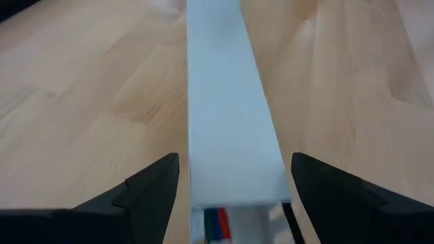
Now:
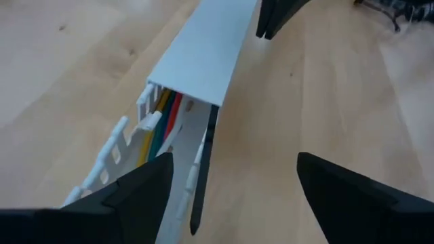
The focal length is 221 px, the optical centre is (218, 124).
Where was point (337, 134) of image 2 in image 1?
[344, 56]
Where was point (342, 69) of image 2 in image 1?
[352, 14]
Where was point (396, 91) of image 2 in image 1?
[406, 28]
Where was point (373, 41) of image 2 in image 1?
out of view
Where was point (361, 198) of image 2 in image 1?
on the gripper
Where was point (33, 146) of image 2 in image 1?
[125, 58]
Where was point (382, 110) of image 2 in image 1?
[390, 41]
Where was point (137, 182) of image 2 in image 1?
on the gripper
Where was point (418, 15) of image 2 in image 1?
out of view
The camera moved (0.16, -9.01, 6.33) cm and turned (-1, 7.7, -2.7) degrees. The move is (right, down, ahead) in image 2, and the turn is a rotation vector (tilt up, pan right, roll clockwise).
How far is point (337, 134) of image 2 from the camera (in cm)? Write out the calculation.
Same point in image 1: (344, 56)
Lens distortion: small
Without the rotation = (344, 56) rotated by (1, -7.7, 2.7) degrees = (311, 61)
Disparity in y = 61 − 134 = -73 px
Pixels from centre = 61 − 124 = -63 px
Depth = (focal length × move down − pixels from centre × move ahead) / disparity = (221 × (-9.01) − (-63) × 6.33) / (-73) = (-1991.21 − (-398.79)) / (-73) = -1592.42 / (-73) = 21.8 cm
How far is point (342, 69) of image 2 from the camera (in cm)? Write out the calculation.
Same point in image 1: (352, 14)
Lens distortion: small
Without the rotation = (352, 14) rotated by (1, -7.7, 2.7) degrees = (320, 22)
Disparity in y = 22 − 69 = -47 px
Pixels from centre = 22 − 124 = -102 px
Depth = (focal length × move down − pixels from centre × move ahead) / disparity = (221 × (-9.01) − (-102) × 6.33) / (-47) = (-1991.21 − (-645.66)) / (-47) = -1345.55 / (-47) = 28.6 cm
